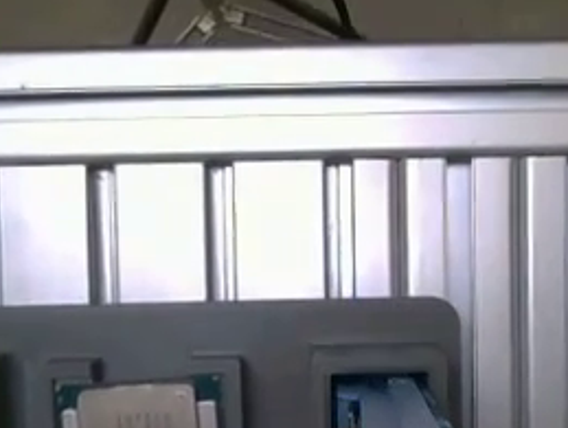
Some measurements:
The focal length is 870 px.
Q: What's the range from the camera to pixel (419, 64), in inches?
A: 11.5 inches
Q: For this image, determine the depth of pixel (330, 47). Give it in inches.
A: 11.6 inches
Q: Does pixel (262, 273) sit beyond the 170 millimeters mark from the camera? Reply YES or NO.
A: YES
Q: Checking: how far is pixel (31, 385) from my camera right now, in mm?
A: 278 millimeters
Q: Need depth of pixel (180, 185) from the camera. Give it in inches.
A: 11.5 inches
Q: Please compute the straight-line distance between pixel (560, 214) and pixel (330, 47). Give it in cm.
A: 9.4 centimeters
